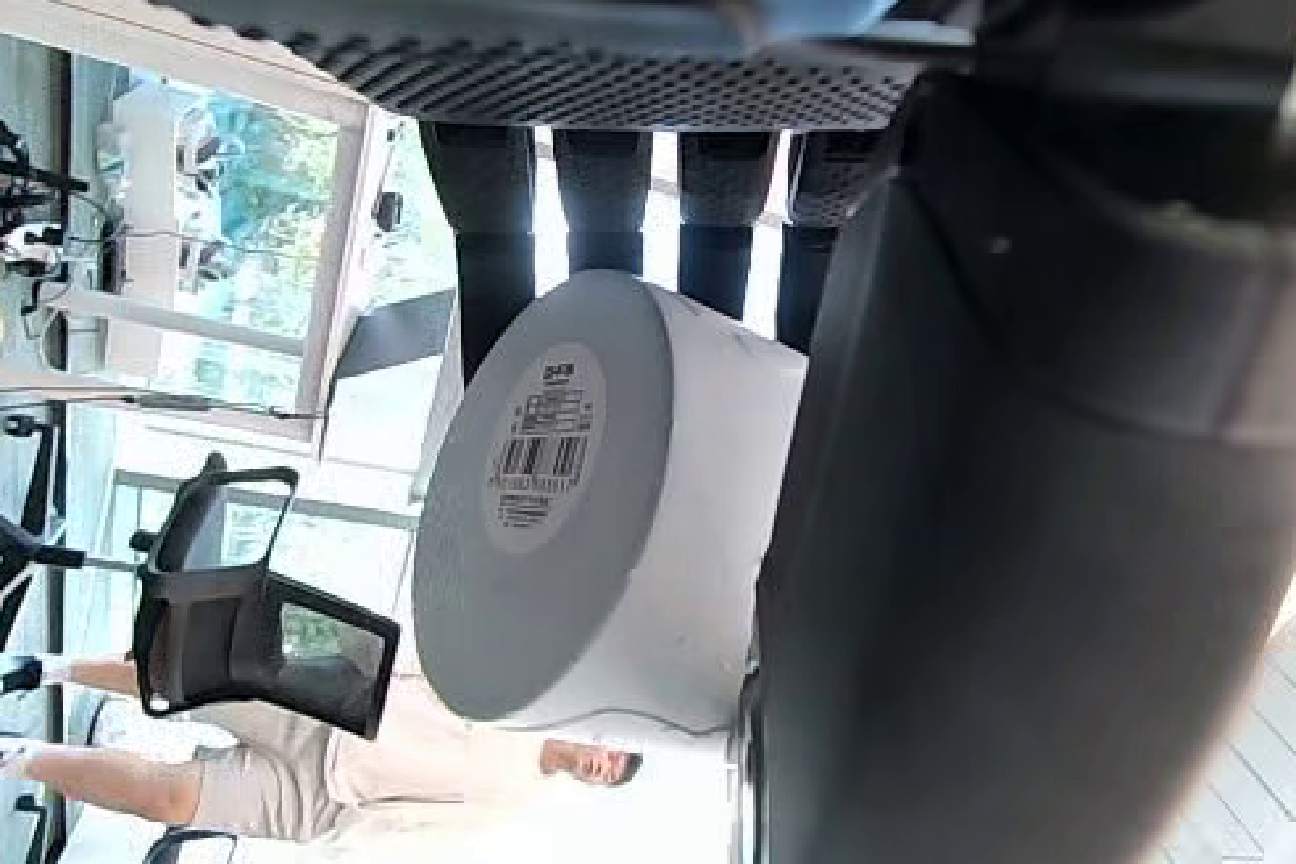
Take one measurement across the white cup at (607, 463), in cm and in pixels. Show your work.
Physical size ≈ 5.8 cm
Edge pixels: (555, 728), (644, 284)
Apparent size = √((644 − 555)² + (728 − 284)²) = 453 px
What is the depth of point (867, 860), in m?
0.062
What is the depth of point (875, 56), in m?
0.067
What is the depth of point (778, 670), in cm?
6.6
